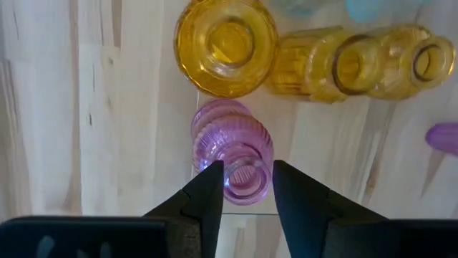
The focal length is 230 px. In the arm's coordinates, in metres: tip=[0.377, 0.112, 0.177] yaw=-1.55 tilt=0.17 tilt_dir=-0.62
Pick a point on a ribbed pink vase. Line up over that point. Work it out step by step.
Ribbed pink vase: pixel (230, 136)
Where the gripper would land: (245, 158)
Error right in the picture ≈ -0.007 m
Error up in the picture ≈ 0.008 m
Picture right, in the arm's axes = (cos(yaw), sin(yaw)) = (cos(-1.55), sin(-1.55)) = (0.021, -1.000)
Picture up, in the arm's axes = (-sin(yaw), cos(yaw)) = (1.000, 0.021)
Move = error right × picture right + error up × picture up = -0.007 × (0.021, -1.000) + 0.008 × (1.000, 0.021) = (0.008, 0.007) m
Goal = tip + move = (0.377, 0.112) + (0.008, 0.007) = (0.385, 0.119) m
Length of the move = √(0.008² + 0.007²) = 0.011 m
Lined up before the move (within 0.02 m)? 0.011 < 0.02, so yes
